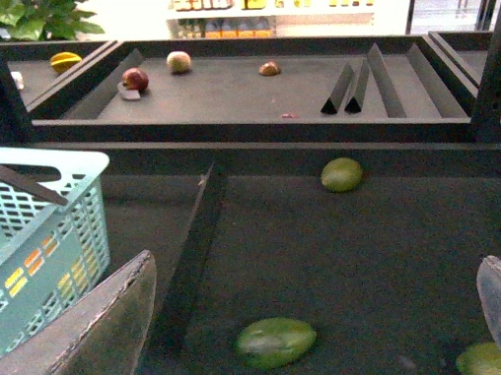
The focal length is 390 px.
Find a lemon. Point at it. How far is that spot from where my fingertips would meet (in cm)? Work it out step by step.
Where the fingertips would meet: pixel (315, 268), depth ≈ 10.0 cm
Lemon: pixel (341, 174), depth ≈ 78.5 cm
Ahead = object depth - fingertip depth = 78.5 - 10.0 = 68.5 cm
Right of the fingertips ≈ 10.6 cm
Down from the fingertips ≈ -3.3 cm
Total distance = sqrt(ahead^2 + right^2 + down^2) = sqrt(68.5^2 + 10.6^2 + (-3.3)^2) = 69.4 cm
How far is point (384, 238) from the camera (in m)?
0.689
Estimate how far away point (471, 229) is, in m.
0.700
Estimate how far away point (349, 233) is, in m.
0.701
